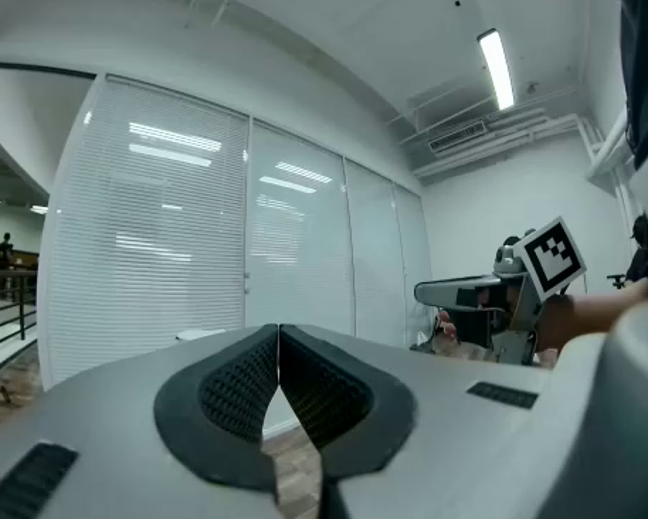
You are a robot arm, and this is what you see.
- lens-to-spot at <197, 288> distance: 1.14 m.
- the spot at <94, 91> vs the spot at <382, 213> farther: The spot at <382, 213>.
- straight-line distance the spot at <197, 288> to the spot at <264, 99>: 1.68 m.
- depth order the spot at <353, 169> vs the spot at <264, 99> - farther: The spot at <353, 169>.
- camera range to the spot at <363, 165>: 2.52 m.
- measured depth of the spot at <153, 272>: 0.95 m.
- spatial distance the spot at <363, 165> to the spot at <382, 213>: 0.66 m.
